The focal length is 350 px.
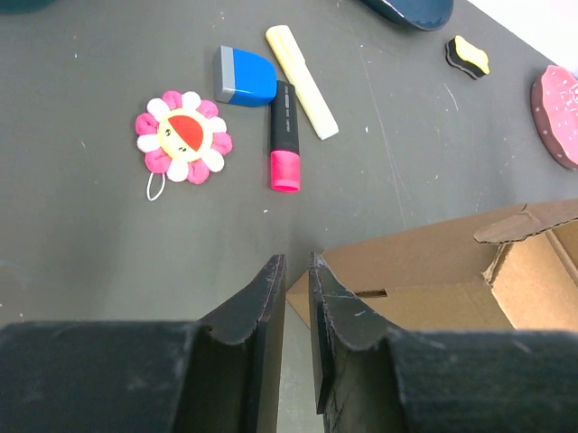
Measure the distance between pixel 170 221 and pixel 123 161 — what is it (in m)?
0.06

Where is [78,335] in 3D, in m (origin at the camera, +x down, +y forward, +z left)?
(0.011, 0.034, 0.021)

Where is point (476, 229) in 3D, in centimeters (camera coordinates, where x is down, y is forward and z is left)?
(0.6, 18.4, -9.6)

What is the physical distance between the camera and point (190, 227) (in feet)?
0.89

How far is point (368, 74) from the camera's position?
0.41 meters

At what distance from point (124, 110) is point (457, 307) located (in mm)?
258

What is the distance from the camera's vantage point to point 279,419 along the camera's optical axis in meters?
0.27

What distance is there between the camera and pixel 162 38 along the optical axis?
0.953ft

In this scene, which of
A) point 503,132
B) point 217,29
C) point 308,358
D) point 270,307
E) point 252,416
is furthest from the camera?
point 503,132

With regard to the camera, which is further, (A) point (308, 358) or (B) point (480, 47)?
(B) point (480, 47)

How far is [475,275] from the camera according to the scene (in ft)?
0.50

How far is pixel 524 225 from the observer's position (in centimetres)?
16.4

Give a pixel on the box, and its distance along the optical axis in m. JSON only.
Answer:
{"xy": [433, 280], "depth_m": 0.171}

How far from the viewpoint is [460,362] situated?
3.2cm

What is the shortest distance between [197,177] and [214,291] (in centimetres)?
8.9

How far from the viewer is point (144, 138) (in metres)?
0.26
